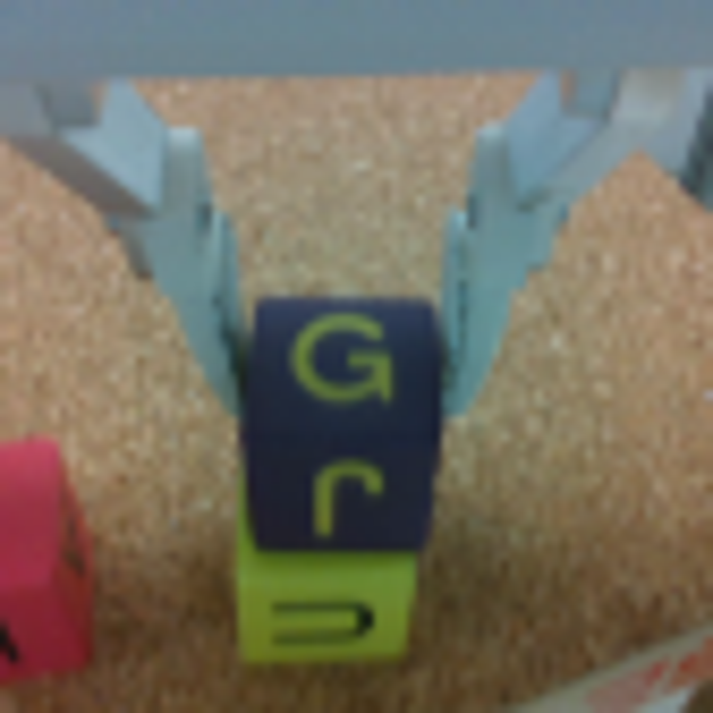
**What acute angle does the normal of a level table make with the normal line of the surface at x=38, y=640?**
88°

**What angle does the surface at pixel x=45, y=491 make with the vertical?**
86°

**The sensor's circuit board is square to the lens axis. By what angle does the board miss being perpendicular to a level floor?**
48°

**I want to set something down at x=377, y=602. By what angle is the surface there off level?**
85°

